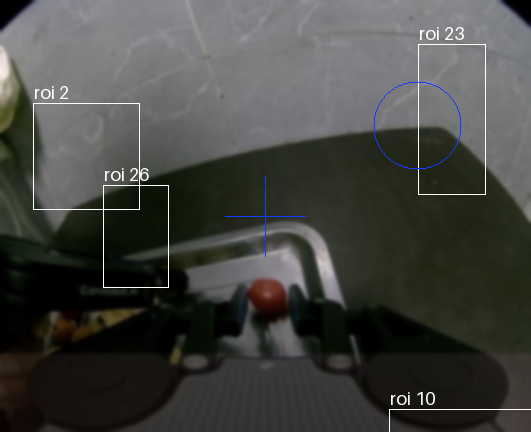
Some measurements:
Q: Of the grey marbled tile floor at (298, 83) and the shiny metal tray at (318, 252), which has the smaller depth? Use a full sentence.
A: Between the grey marbled tile floor at (298, 83) and the shiny metal tray at (318, 252), the one closer to the camera is the shiny metal tray.
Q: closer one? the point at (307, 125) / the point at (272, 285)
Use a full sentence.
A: Between the point at (307, 125) and the point at (272, 285), the one more in the foreground is the point at (272, 285).
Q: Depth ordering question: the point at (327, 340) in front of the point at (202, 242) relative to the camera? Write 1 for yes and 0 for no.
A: 1
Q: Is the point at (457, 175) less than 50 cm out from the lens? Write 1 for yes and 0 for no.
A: 1
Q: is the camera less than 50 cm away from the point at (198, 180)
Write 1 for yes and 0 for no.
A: 1
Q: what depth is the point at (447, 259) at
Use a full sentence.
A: The point at (447, 259) lies at roughly 15.9 cm from the camera.
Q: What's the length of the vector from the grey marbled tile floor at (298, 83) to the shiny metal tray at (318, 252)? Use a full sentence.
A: distance from the grey marbled tile floor at (298, 83) to the shiny metal tray at (318, 252) is roughly 21.1 cm
